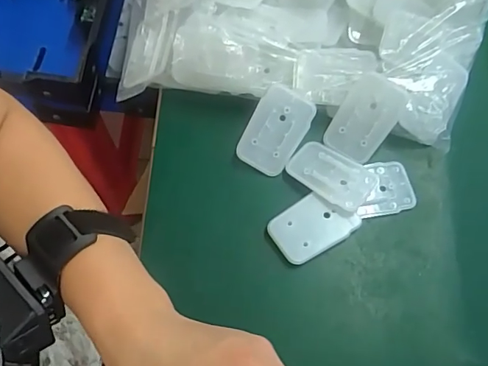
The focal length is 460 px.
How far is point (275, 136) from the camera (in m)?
0.374
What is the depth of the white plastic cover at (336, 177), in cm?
37.2
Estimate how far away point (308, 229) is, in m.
0.355
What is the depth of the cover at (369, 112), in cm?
38.0
